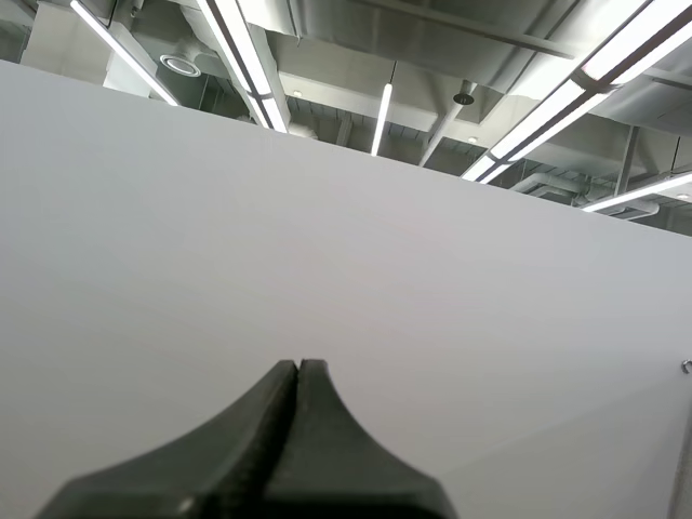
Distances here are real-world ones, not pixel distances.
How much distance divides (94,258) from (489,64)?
2.51 meters

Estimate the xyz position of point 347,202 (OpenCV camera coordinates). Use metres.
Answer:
(-0.001, -0.072, 0.496)

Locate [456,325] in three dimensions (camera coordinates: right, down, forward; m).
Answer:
(0.128, 0.074, 0.496)

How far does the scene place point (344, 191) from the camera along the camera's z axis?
0.50m

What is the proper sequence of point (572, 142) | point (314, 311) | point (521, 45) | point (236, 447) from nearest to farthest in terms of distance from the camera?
point (236, 447) → point (314, 311) → point (521, 45) → point (572, 142)

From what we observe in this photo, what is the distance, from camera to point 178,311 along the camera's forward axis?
0.50 metres

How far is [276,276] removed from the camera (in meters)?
0.50

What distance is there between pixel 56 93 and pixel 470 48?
7.582 ft

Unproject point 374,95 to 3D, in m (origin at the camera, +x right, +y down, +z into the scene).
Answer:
(0.239, -1.545, 3.837)

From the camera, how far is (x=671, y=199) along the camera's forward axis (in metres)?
4.01

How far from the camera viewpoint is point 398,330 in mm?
496

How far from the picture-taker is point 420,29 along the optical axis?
228.8 cm

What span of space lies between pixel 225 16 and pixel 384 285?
242.0 cm

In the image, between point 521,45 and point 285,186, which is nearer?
point 285,186

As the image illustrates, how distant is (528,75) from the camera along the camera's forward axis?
2.43m

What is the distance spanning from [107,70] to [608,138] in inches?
173.31

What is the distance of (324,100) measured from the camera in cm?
415.1

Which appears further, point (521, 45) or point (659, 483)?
point (521, 45)

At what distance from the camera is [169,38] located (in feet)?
11.46

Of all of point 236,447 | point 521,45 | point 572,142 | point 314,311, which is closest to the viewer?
point 236,447

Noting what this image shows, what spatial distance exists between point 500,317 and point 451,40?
225.6 cm

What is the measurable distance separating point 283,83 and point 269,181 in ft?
12.87
